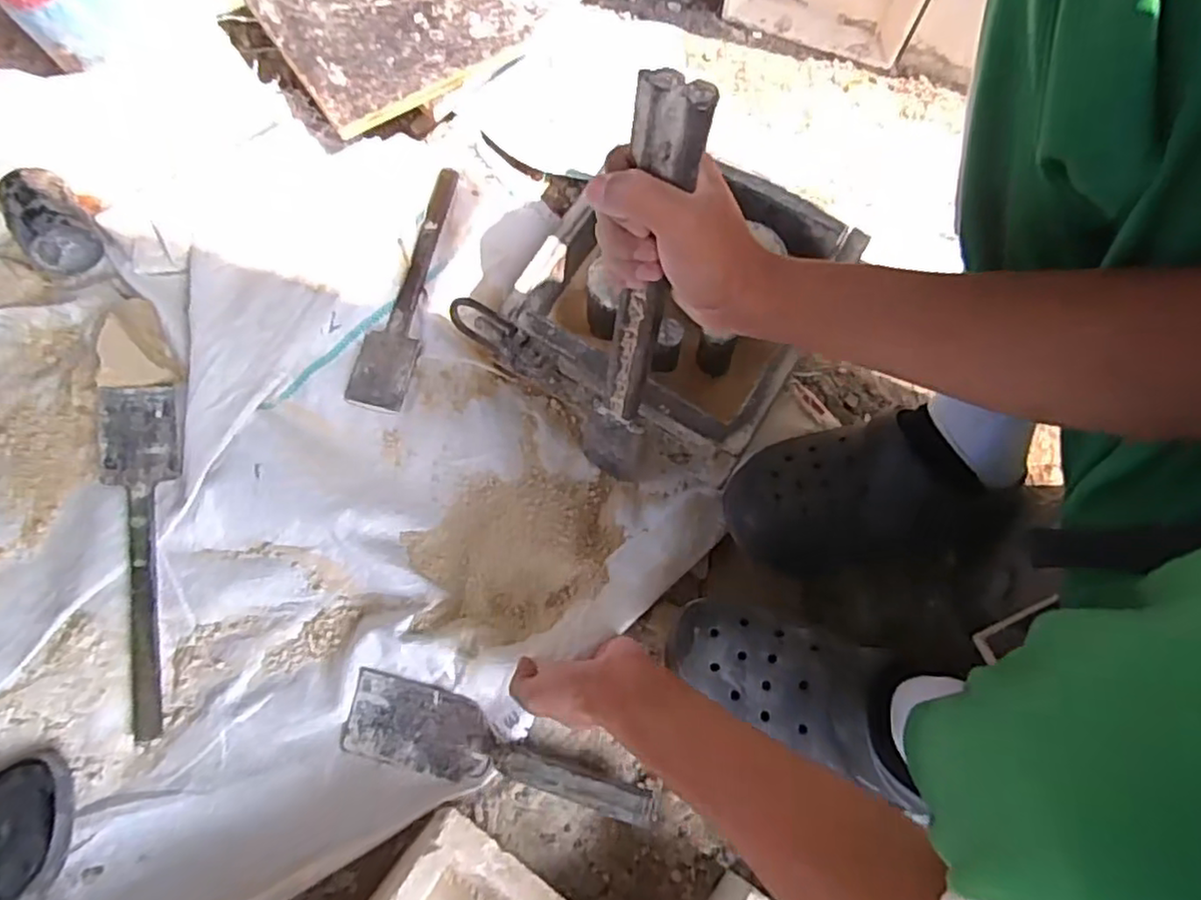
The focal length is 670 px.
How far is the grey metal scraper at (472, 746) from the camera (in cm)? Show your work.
Edge pixels: (348, 714), (655, 798)
Actual size ≈ 26.7 cm
Size in pixels = √((655 - 348)² + (798 - 714)²) = 318 px
Distance from the camera = focal length × actual size / size in pixels = 670 × 26.7 / 318 = 56.3 cm
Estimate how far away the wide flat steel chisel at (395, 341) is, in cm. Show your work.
Edge pixels: (450, 168), (370, 407)
Actual size ≈ 26.8 cm
Size in pixels = √((450 - 370)² + (407 - 168)²) = 252 px
Distance from the camera = focal length × actual size / size in pixels = 670 × 26.8 / 252 = 71.3 cm
